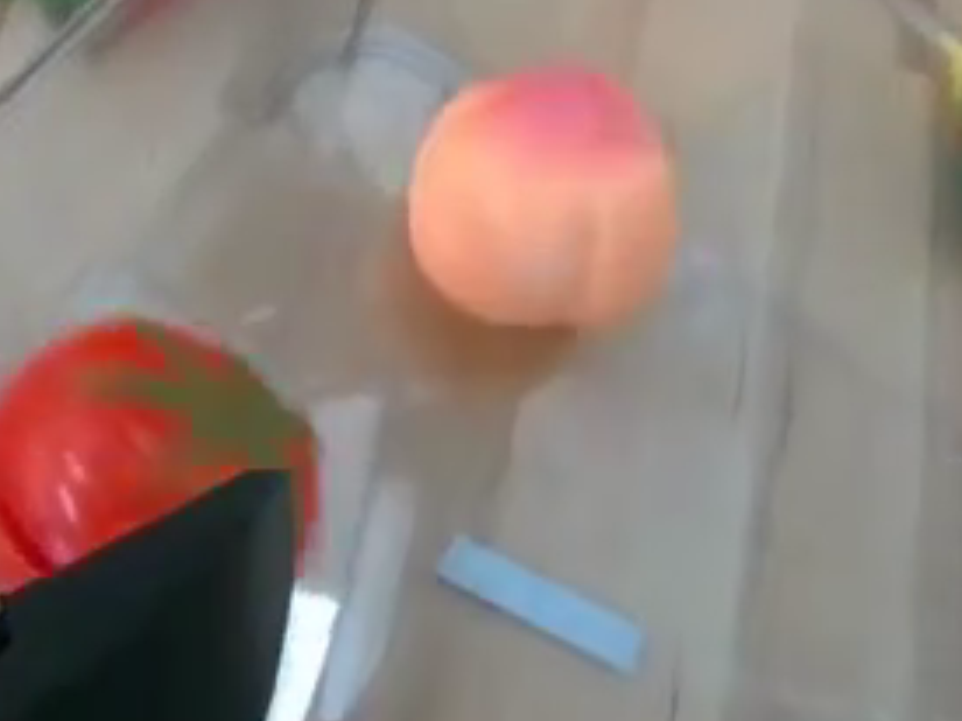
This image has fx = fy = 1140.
In a frame centered on the red tomato at pixel 127,442 with image x pointing right, is the x coordinate of the round peach-coloured fruit at pixel 543,197 positive or negative?
Answer:
Positive.
Rotating the picture 90 degrees counterclockwise, which would sit farther right, the round peach-coloured fruit at pixel 543,197 or the red tomato at pixel 127,442?
Answer:
The red tomato.
A mislabeled point sits on the round peach-coloured fruit at pixel 543,197 although it was supposed to mark the red tomato at pixel 127,442. Is the mistake an offset to the right or left?
Answer:
Right.
